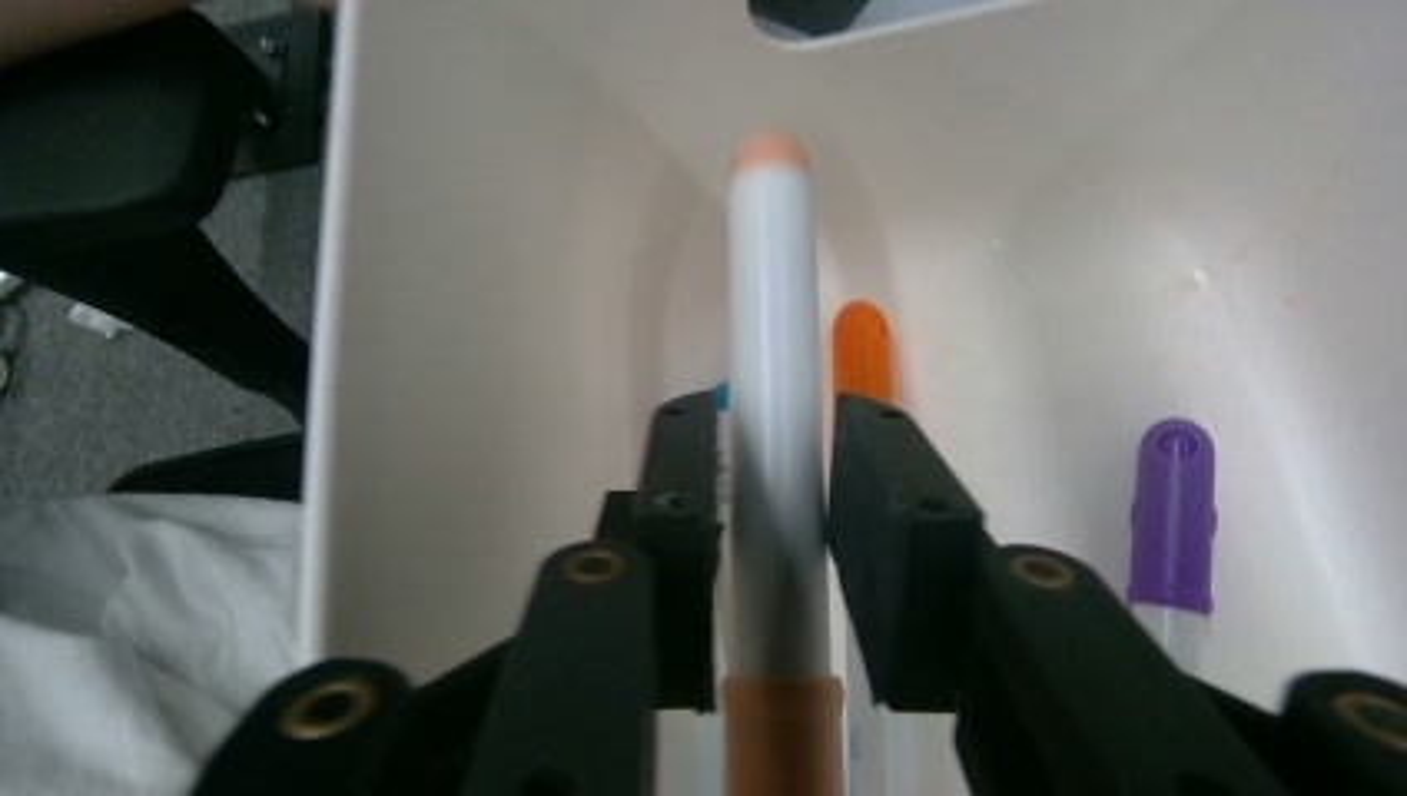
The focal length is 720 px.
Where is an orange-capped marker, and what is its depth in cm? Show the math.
Position in the image: (864, 353)
Endpoints: (834, 351), (894, 351)
Apparent size = 894 - 834 = 60 px
Real size ≈ 1.6 cm
Depth = focal length · real size / apparent size = 720 · 1.6 / 60 = 19.2 cm
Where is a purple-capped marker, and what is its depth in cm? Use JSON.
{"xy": [1173, 512], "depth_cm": 16.7}
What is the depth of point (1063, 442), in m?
0.187
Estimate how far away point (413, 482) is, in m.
0.078
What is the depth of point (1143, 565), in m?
0.167
